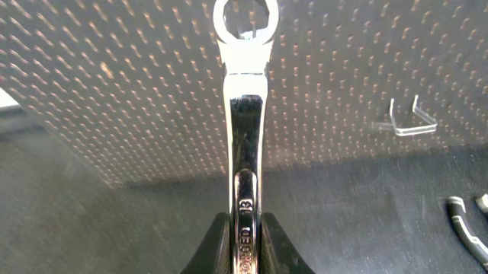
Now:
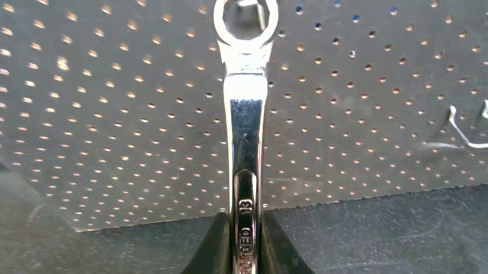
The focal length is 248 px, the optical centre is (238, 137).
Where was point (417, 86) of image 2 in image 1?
[367, 85]
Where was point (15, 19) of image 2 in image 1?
[69, 36]
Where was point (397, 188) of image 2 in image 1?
[353, 152]
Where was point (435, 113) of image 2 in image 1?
[380, 102]
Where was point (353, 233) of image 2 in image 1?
[317, 184]
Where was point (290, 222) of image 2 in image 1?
[273, 177]
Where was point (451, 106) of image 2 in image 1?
[392, 99]
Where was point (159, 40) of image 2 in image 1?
[178, 52]
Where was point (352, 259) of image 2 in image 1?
[315, 202]
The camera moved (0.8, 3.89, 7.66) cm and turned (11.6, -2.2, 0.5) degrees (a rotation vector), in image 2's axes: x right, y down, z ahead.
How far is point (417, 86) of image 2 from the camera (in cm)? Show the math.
In image 1: (367, 85)
Lens distortion: small
Corrected for the turn = (367, 85) rotated by (-11.6, 2.2, -0.5) degrees = (376, 134)
Shift in y = 134 - 86 = 48 px
Pixels from centre = 134 - 137 = -3 px
Depth = (focal length · move down - pixels from centre · move ahead) / shift = (248 · 3.89 - (-3) · 7.66) / 48 = (964.72 - (-22.98)) / 48 = 987.7 / 48 = 20.6 cm
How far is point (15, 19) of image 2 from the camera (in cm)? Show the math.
In image 1: (69, 36)
Lens distortion: small
Corrected for the turn = (69, 36) rotated by (-11.6, 2.2, -0.5) degrees = (91, 94)
Shift in x = 91 - 15 = 76 px
Pixels from centre = 91 - 238 = -147 px
Depth = (focal length · move right - pixels from centre · move ahead) / shift = (248 · 0.8 - (-147) · 7.66) / 76 = (198.4 - (-1126.02)) / 76 = 1324.42 / 76 = 17.4 cm
